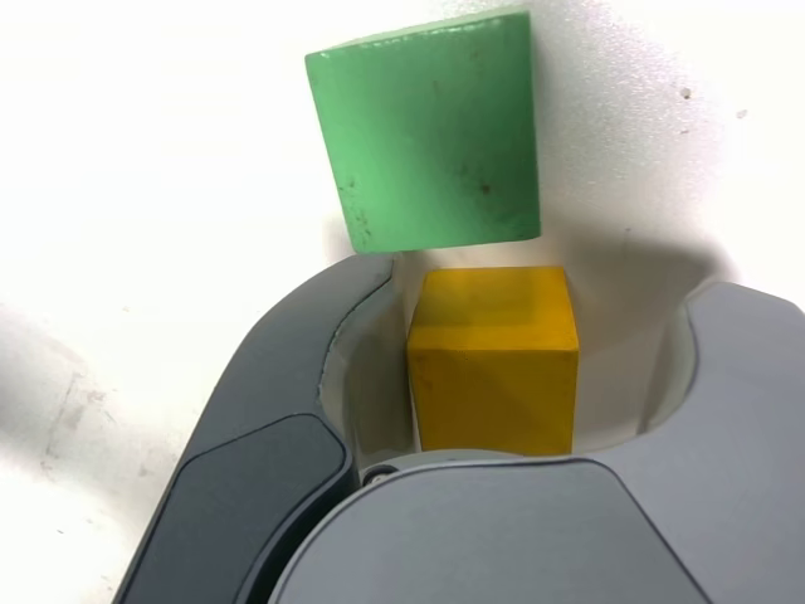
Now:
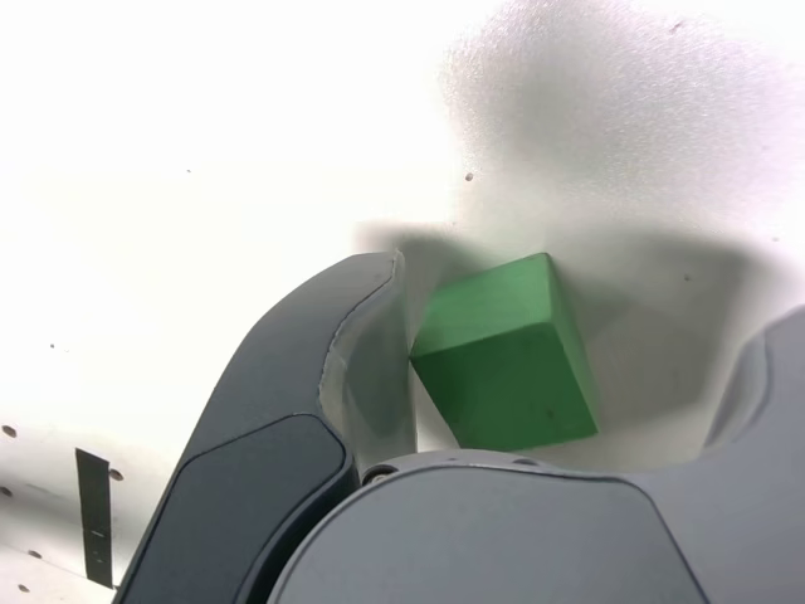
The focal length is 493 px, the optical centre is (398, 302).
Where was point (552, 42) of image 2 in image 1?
out of view
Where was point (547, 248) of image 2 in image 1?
[531, 5]
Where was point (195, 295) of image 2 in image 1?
out of view
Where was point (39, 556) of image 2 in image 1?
out of view
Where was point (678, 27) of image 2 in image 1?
out of view
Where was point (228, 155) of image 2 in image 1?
out of view
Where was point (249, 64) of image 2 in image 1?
out of view
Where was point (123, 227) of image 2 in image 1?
out of view
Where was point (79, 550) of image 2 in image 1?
out of view
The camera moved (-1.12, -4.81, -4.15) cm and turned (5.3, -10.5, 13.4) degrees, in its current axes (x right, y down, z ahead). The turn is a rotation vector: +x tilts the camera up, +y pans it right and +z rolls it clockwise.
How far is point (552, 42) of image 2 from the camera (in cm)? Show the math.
Match in image 1: out of view, so can't triangulate
Depth by eye ≈ 12.5 cm
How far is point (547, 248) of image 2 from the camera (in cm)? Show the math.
Match in image 1: (531, 5)
Lens distortion: small
Corrected for the turn = (531, 5) rotated by (-5.3, 10.5, -13.4) degrees = (553, 17)
Parallax in y = 17 − 248 = -231 px
Pixels from centre = 17 − 302 = -285 px
Depth = (focal length × move down − pixels from centre × move ahead) / parallax = (493 × (-4.81) − (-285) × (-4.15)) / (-231) = (-2371.33 − 1182.75) / (-231) = -3554.08 / (-231) = 15.4 cm
